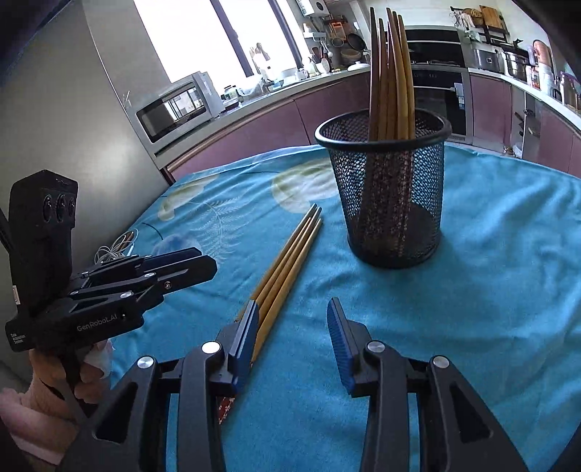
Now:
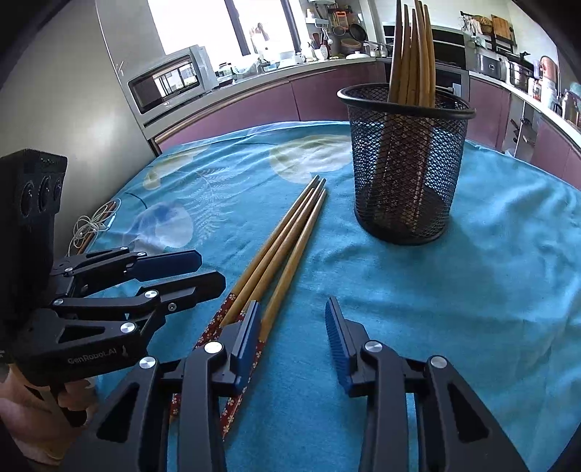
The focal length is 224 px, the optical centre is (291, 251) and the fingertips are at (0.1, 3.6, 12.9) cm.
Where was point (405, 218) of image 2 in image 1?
[391, 244]
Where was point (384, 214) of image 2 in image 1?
[371, 242]
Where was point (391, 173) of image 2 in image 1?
[376, 203]
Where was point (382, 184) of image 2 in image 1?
[369, 214]
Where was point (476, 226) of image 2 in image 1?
[468, 242]
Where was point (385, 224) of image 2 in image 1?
[373, 251]
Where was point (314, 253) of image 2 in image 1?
[308, 281]
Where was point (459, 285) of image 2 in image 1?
[447, 307]
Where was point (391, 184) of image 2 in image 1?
[377, 213]
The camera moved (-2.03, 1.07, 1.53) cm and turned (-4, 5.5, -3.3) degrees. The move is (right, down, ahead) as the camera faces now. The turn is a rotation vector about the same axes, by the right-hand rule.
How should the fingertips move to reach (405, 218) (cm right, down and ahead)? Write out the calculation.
Match in image 1: (391, 244)
Lens distortion: too large to triangulate
Depth by eye ≈ 13.2 cm
Right of the camera ≈ 7.5 cm
Down from the camera ≈ -2.2 cm
From the fingertips = (right, down, depth) − fingertips = (7.5, -2.2, 13.2) − (0.1, 3.6, 12.9) = (7.4, -5.8, 0.3) cm
Would the fingertips close on that exact spot? no
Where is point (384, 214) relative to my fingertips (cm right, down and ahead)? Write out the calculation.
Match in image 1: (371, 242)
Lens distortion: too large to triangulate
Depth by eye ≈ 14.0 cm
Right of the camera ≈ 6.2 cm
Down from the camera ≈ -2.5 cm
From the fingertips = (right, down, depth) − fingertips = (6.2, -2.5, 14.0) − (0.1, 3.6, 12.9) = (6.1, -6.1, 1.1) cm
Would the fingertips close on that exact spot? no
